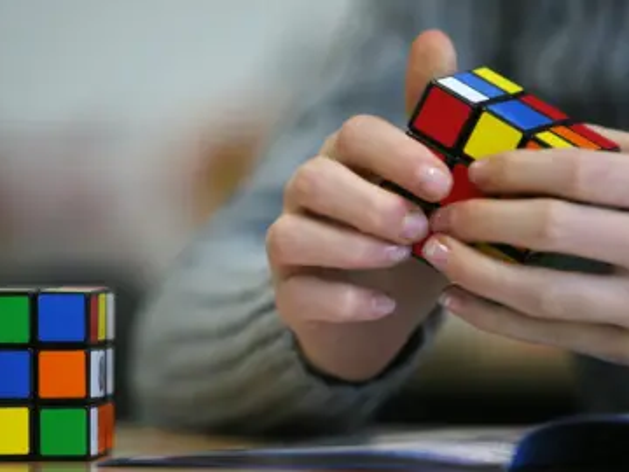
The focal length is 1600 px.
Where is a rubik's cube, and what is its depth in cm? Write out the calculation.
Location: (486, 133)
Endpoints: (383, 184), (615, 144)
Size in the image = √((615 - 383)² + (184 - 144)²) = 235 px
Actual size ≈ 7.2 cm
Depth = focal length · actual size / size in the image = 1600 · 7.2 / 235 = 49.0 cm
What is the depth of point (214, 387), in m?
0.66
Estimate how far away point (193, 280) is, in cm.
71.1
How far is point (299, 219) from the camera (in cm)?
53.9
